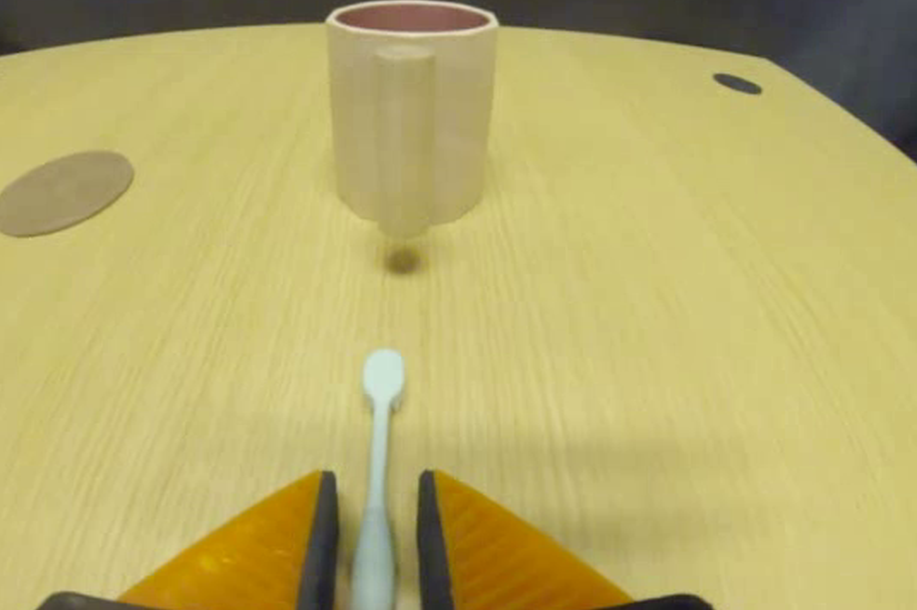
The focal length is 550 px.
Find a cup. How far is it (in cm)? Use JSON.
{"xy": [408, 115], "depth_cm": 18.0}
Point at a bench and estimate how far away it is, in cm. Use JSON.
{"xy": [732, 336], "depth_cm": 18.5}
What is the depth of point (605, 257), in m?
0.228
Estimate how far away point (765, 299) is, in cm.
20.0
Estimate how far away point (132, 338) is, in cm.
19.2
